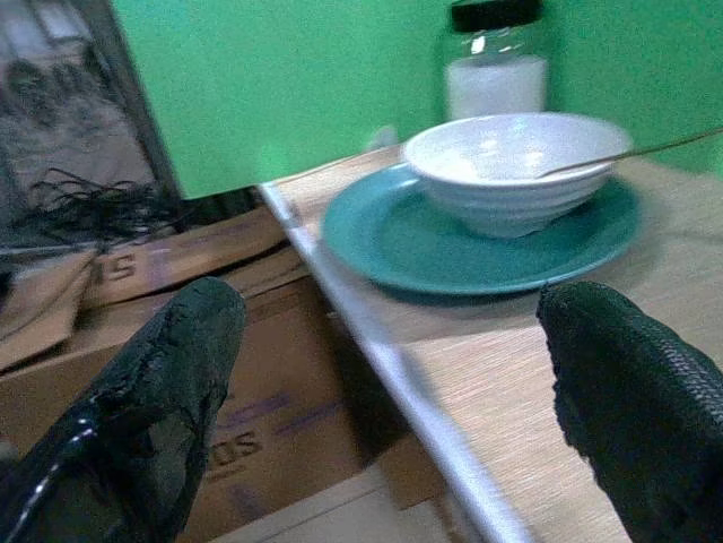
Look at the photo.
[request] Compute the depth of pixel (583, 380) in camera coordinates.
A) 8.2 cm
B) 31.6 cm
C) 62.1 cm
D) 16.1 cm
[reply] A
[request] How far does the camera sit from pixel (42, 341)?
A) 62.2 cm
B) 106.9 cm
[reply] A
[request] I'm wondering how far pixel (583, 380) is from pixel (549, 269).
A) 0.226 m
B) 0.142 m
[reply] A
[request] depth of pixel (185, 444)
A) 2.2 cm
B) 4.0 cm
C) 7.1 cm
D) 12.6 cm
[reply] C
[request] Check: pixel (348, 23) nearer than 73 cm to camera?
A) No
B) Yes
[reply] B
